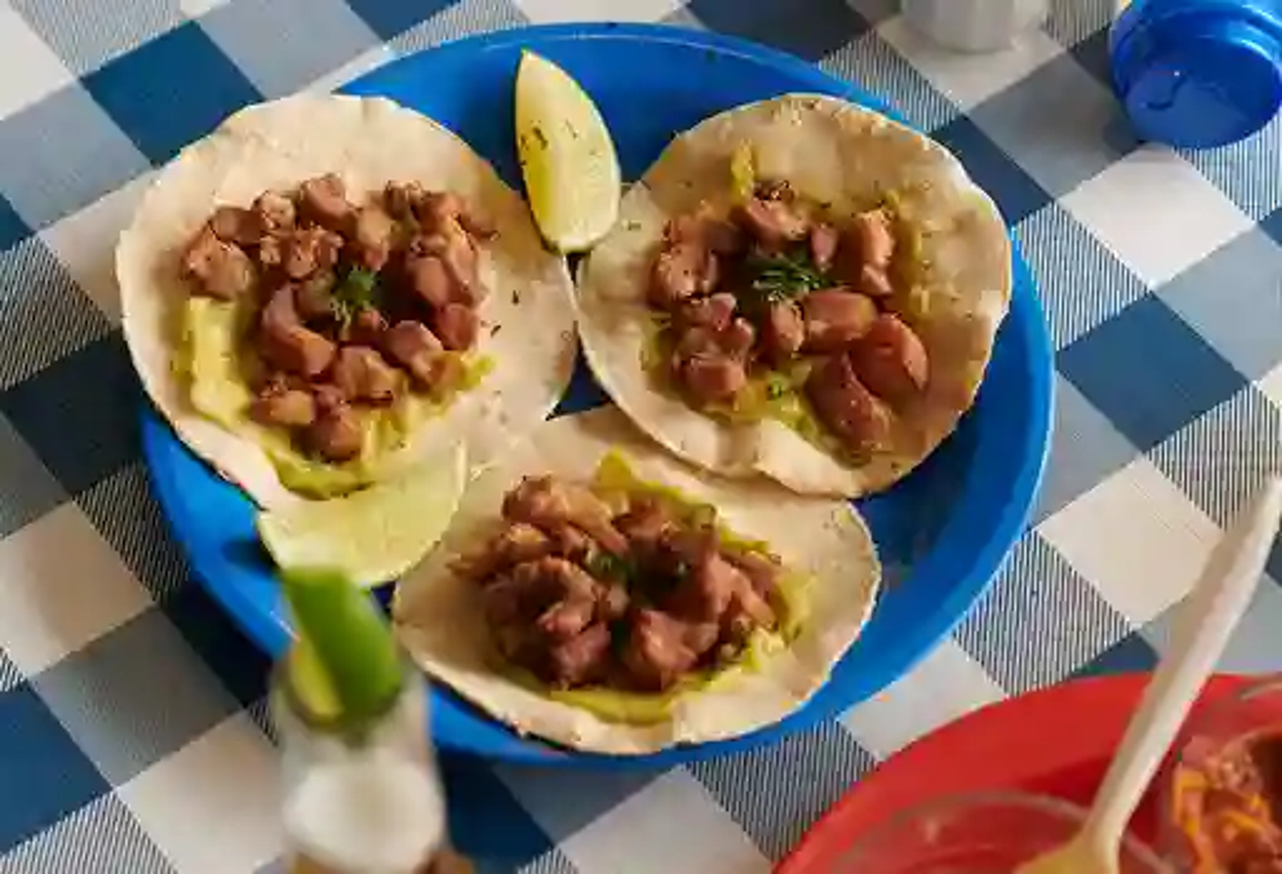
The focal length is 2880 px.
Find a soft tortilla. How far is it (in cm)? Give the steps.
Location: (694, 714)
Opposite edges: (394, 604), (875, 589)
Span in pixels = √((875 - 394)² + (604 - 589)²) = 481 px
True span ≈ 13.0 cm
Depth = focal length · true span / span in pixels = 2880 · 13.0 / 481 = 77.8 cm
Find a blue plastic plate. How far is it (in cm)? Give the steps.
Location: (647, 116)
Opposite edges: (354, 86), (1022, 514)
Span in pixels = √((1022 - 354)² + (514 - 86)²) = 793 px
True span ≈ 22.3 cm
Depth = focal length · true span / span in pixels = 2880 · 22.3 / 793 = 81.0 cm
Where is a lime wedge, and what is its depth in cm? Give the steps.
Location: (369, 524)
Opposite edges: (271, 554), (461, 492)
Span in pixels = √((461 - 271)² + (554 - 492)²) = 200 px
True span ≈ 5.4 cm
Depth = focal length · true span / span in pixels = 2880 · 5.4 / 200 = 77.8 cm
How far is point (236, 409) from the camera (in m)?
0.80
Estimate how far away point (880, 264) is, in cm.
82.8
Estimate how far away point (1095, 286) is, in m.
0.88
